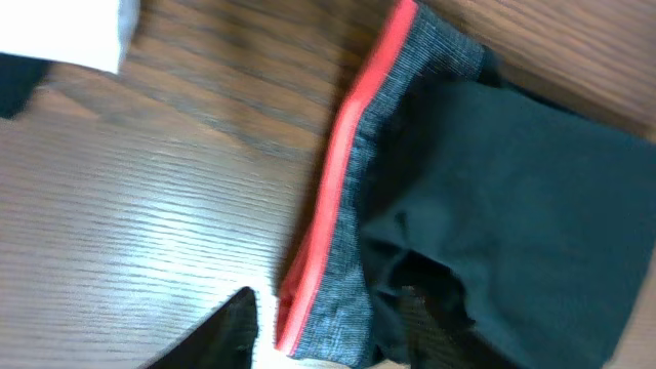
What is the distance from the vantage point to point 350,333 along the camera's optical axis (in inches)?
6.96

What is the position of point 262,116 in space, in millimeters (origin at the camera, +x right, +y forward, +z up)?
(-36, 177, 37)

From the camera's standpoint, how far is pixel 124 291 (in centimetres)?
18.0

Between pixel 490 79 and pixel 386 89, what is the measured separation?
0.208ft

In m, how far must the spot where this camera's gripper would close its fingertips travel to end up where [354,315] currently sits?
0.088

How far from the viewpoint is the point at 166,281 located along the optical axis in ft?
0.606

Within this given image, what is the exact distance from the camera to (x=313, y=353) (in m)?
0.174

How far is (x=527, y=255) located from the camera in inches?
8.11

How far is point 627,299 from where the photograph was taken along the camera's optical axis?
0.746 ft

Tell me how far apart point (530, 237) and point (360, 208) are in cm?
11.6

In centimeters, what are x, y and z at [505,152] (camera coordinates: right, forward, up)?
(10.0, 18.9, 1.9)

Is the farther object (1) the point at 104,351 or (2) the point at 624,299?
(2) the point at 624,299

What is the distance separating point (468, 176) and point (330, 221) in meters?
0.080

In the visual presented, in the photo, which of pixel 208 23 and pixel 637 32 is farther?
pixel 637 32

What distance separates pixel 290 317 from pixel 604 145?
0.713 feet

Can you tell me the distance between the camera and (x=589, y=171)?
0.209 m

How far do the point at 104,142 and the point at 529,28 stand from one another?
0.821 feet

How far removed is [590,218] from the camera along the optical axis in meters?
0.215

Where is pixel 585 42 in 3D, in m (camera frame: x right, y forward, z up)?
(0.168, 0.218, 0.094)

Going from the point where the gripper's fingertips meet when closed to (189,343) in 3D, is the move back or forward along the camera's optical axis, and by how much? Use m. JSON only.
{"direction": "back", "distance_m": 0.034}

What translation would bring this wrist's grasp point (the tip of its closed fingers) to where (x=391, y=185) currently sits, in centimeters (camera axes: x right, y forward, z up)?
(3.2, 7.6, 3.4)

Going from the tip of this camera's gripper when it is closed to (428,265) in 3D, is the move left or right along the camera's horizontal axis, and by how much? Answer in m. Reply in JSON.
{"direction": "right", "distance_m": 0.054}

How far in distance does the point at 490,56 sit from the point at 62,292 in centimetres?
26.0

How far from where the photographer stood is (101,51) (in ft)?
0.401

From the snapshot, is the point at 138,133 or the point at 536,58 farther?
the point at 536,58

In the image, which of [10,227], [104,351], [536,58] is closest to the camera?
[10,227]

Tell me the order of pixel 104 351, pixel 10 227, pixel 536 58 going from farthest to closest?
pixel 536 58, pixel 104 351, pixel 10 227
